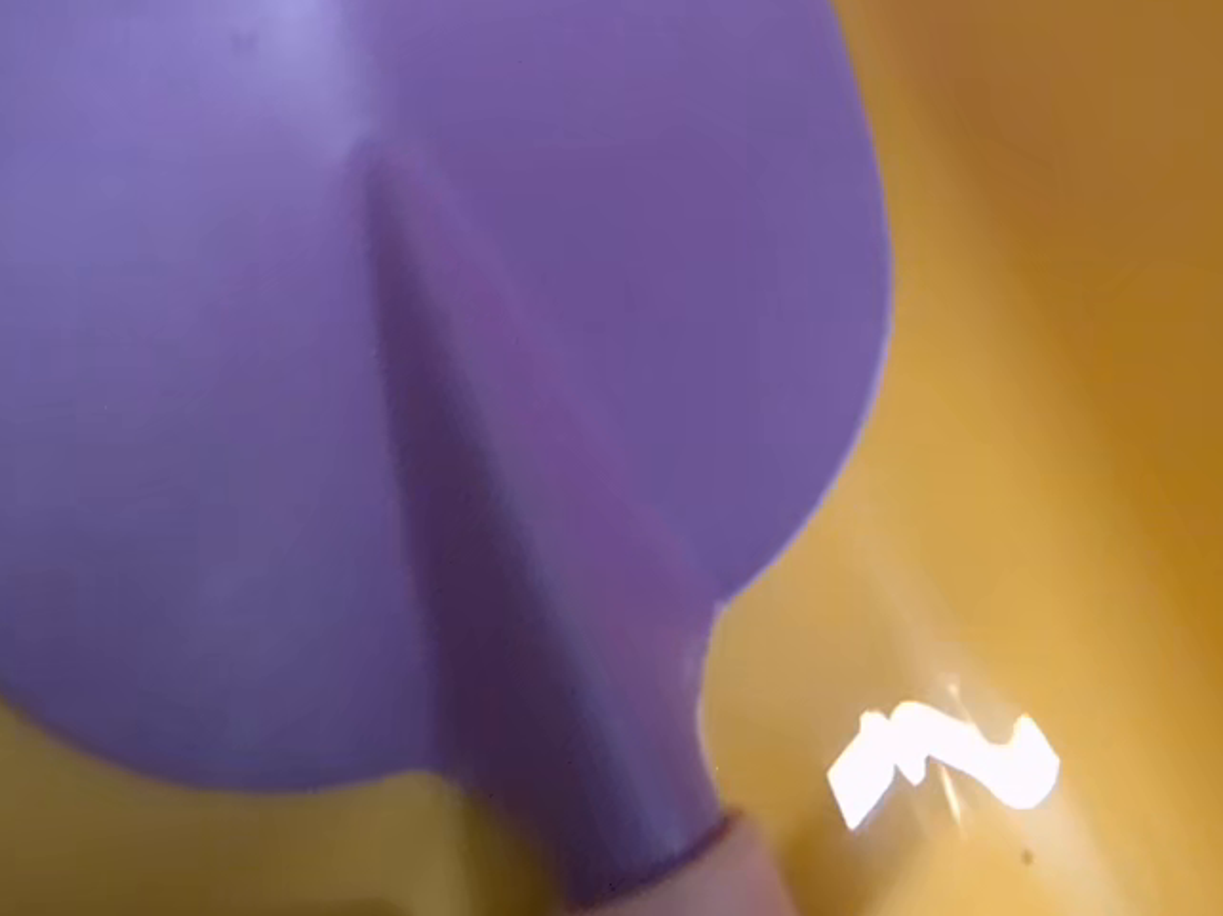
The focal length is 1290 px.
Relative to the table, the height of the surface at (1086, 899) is 0.0 cm.
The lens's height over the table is 10.6 cm.
